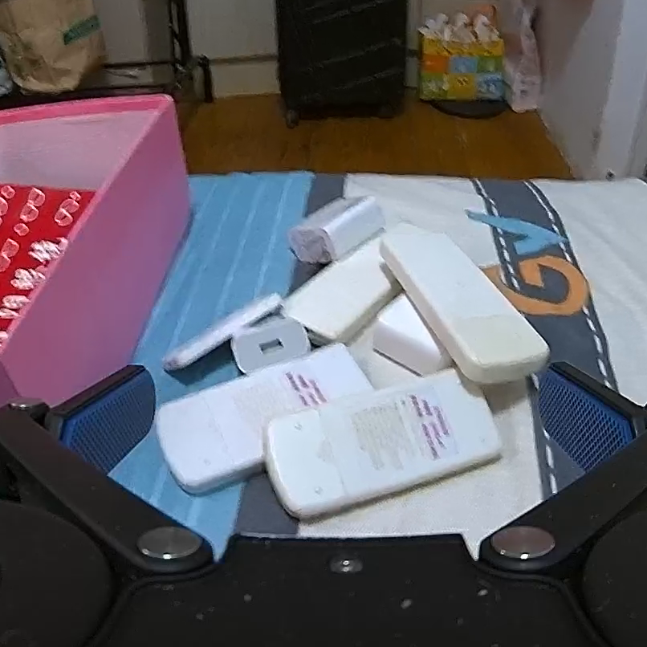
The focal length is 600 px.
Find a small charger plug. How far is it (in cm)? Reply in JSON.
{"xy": [271, 345], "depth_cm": 33.4}
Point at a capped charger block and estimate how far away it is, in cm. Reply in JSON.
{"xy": [334, 229], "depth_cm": 42.3}
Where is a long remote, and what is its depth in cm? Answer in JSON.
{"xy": [462, 309], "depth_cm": 33.3}
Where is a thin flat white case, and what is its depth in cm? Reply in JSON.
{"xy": [221, 333], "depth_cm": 34.8}
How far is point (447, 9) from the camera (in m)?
1.70
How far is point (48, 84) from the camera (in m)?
1.45
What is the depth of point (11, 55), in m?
1.40
